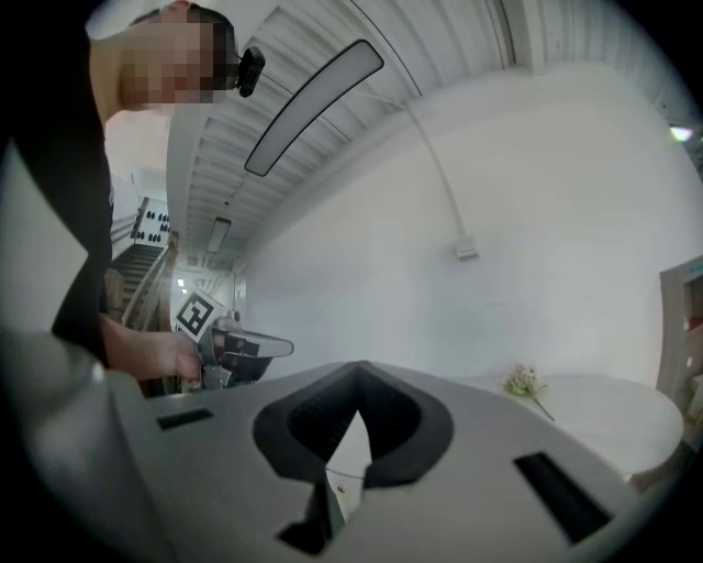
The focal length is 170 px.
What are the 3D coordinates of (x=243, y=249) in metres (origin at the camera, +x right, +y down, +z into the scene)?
(-2.255, -0.609, 2.964)

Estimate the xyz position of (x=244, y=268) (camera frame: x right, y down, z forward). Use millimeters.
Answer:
(-2034, -189, 2727)

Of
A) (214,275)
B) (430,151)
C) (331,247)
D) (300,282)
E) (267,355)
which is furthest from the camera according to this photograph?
(214,275)

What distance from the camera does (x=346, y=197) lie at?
120.0 centimetres

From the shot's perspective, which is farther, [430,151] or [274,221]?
[274,221]

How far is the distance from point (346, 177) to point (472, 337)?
1379 mm

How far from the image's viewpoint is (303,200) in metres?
1.611

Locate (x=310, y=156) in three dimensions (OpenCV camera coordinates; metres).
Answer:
(-0.453, -1.253, 1.440)

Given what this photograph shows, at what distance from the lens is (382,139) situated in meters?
1.041

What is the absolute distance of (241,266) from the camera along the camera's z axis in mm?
2898

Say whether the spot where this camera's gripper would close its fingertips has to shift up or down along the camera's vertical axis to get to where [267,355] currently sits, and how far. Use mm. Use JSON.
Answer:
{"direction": "down", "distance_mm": 67}

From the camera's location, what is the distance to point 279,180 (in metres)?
1.690

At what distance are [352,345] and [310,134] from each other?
178.9cm

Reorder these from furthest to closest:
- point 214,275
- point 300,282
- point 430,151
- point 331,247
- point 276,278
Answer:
point 214,275 → point 276,278 → point 300,282 → point 331,247 → point 430,151

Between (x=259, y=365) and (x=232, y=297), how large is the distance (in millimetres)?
3921

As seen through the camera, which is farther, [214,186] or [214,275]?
[214,275]

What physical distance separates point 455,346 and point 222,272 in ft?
16.355

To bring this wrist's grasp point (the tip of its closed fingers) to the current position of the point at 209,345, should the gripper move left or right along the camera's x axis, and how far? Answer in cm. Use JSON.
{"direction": "left", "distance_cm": 21.0}

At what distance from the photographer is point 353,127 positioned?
3.819 ft

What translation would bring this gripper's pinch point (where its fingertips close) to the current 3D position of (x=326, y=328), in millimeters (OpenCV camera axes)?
(-196, 307, 1069)

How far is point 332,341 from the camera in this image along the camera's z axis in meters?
1.127

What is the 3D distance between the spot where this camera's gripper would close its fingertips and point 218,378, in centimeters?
24.6

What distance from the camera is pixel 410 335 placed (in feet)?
2.614

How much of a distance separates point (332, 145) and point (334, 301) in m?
1.467

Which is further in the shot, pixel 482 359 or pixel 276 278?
pixel 276 278

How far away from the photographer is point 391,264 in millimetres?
907

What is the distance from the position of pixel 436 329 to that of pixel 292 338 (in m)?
1.252
